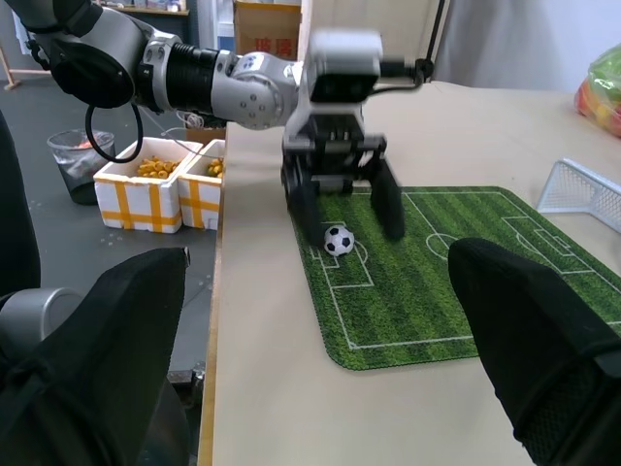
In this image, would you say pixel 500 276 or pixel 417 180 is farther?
pixel 417 180

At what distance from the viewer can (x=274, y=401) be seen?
0.18m

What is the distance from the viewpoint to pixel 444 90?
0.75 metres

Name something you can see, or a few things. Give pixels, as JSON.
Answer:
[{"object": "cardboard carton", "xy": [267, 23]}, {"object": "small bin", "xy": [76, 156]}]

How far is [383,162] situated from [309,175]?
6.0 centimetres

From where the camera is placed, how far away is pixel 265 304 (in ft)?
0.78

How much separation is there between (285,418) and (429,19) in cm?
135.0

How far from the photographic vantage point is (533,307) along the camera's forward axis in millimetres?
69

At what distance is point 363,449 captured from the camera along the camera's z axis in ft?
0.55

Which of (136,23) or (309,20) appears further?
(309,20)

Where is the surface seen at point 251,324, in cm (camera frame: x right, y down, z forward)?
(-3.2, 5.4, 22.5)

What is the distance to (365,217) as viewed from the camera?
1.086ft

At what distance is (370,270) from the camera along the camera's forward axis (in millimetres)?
273

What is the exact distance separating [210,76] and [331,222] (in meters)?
0.17

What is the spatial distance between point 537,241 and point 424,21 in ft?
3.73

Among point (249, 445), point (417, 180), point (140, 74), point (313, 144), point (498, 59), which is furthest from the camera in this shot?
point (498, 59)

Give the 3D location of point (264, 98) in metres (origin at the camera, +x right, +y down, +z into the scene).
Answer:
(-0.036, -0.117, 0.334)

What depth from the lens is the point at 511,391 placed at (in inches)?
2.98
